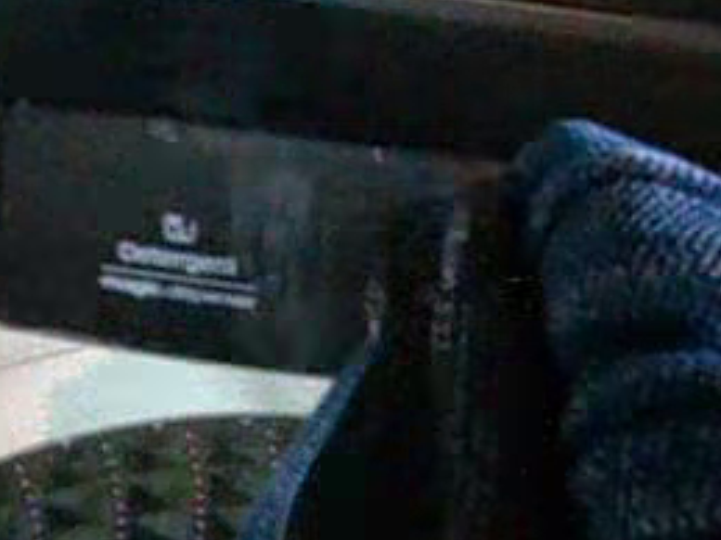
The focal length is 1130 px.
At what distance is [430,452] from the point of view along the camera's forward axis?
0.211 ft

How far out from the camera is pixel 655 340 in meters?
0.066

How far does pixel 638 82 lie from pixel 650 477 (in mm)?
229

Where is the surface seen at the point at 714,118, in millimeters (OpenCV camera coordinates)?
(90, -39, 278)

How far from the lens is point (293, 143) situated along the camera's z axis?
0.977 ft

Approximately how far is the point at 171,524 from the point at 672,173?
1.209 feet

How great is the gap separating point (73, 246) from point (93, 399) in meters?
0.084

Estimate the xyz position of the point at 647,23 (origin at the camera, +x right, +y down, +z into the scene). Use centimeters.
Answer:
(7.0, -6.0, 26.6)

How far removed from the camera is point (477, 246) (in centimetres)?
8.0

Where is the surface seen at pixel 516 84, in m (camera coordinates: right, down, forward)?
(0.039, -0.047, 0.278)

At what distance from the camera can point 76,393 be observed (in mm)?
385

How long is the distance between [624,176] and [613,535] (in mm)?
26

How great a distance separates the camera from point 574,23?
0.884 ft

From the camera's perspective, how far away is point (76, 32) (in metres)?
0.280

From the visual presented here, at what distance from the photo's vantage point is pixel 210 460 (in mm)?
408

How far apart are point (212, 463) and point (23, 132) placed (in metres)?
0.150

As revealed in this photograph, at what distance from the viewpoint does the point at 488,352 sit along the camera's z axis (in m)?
0.071
